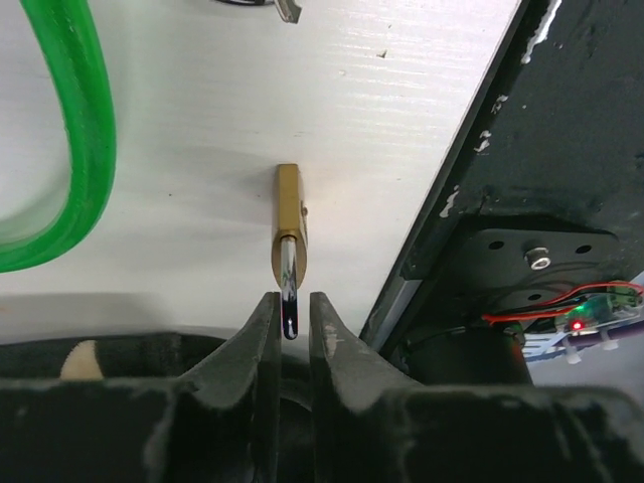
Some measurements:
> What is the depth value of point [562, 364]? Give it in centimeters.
Approximately 32.9 cm.
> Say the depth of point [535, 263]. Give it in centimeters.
Roughly 20.4 cm.
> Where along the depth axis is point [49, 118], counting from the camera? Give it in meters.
It's roughly 0.135 m from the lens.
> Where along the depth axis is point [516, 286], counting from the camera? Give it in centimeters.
Roughly 22.1 cm from the viewpoint.
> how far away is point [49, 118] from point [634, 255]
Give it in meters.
The distance is about 0.247 m.
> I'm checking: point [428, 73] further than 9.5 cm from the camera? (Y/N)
Y
